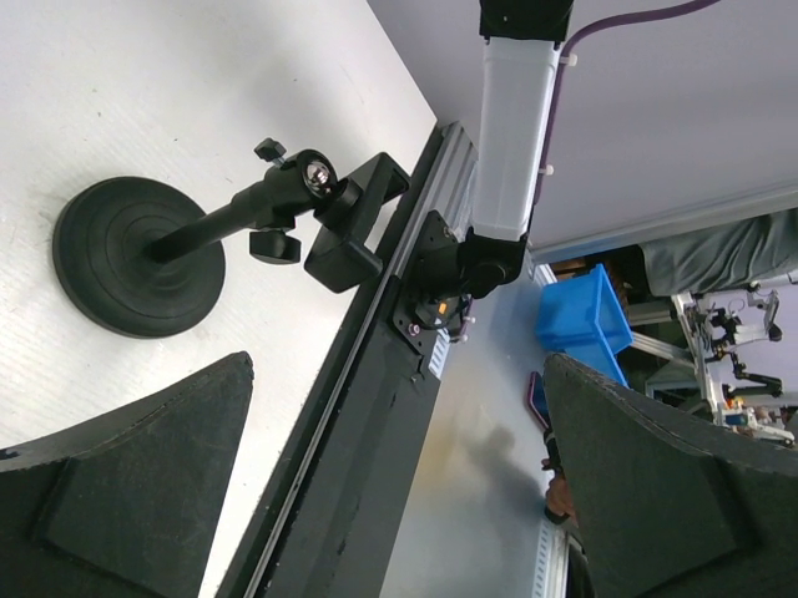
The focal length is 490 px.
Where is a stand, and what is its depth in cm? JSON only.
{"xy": [137, 248], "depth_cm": 31.6}
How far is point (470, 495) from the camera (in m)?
0.61
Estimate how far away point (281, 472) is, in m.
0.40
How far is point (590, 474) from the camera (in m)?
0.11
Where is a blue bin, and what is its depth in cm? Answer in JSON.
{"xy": [582, 324], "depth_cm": 80.8}
